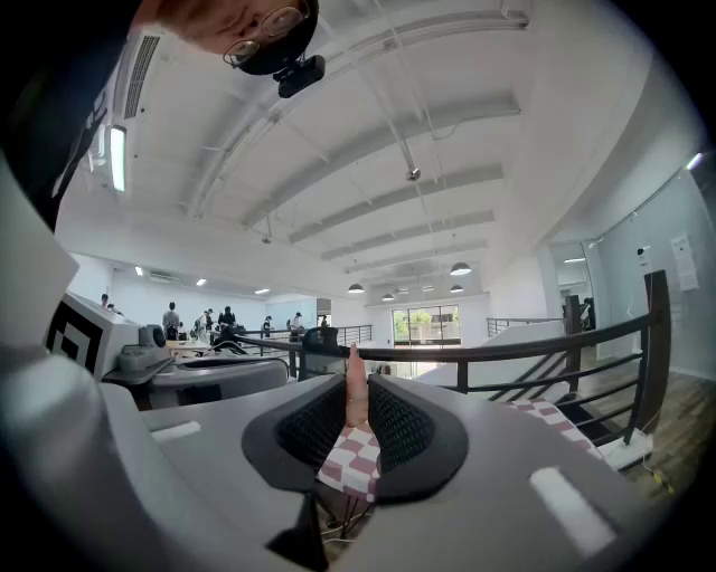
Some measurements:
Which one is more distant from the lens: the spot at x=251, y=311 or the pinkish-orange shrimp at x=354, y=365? the spot at x=251, y=311
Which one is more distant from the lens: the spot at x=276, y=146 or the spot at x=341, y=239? the spot at x=341, y=239
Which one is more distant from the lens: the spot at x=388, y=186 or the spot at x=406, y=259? the spot at x=406, y=259
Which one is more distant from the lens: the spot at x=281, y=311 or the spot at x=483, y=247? the spot at x=281, y=311
